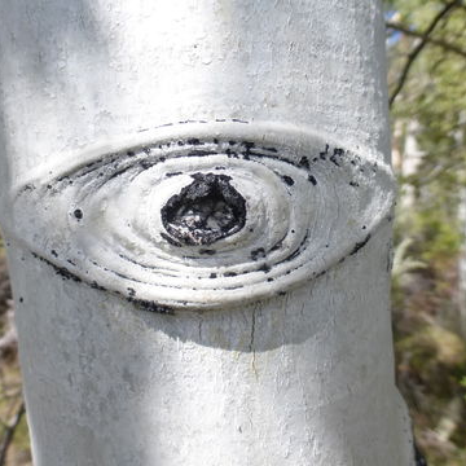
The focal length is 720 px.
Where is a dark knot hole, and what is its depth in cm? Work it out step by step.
Pixel: (205, 211)
Endpoints: (165, 227), (241, 196)
Span in pixels = √((241 - 165)² + (227 - 196)²) = 82 px
Real span ≈ 3.6 cm
Distance = focal length × real span / span in pixels = 720 × 3.6 / 82 = 31.6 cm
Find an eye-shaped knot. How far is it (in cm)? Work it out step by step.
Pixel: (205, 212)
Endpoints: (8, 228), (391, 197)
Span in pixels = √((391 - 8)² + (228 - 197)²) = 384 px
Real span ≈ 17.0 cm
Distance = focal length × real span / span in pixels = 720 × 17.0 / 384 = 31.9 cm
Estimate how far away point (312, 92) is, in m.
0.318
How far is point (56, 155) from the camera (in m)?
0.320
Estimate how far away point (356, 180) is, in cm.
33.4
